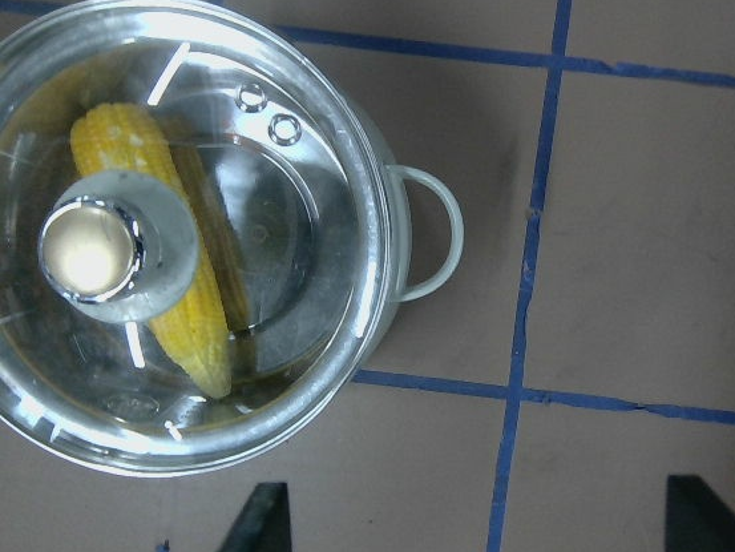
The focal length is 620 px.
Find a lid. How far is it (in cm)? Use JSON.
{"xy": [205, 322], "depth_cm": 35.2}
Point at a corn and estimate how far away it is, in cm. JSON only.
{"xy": [116, 136], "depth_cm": 34.4}
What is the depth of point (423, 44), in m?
0.43
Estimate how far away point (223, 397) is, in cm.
35.8
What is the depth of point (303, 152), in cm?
38.3
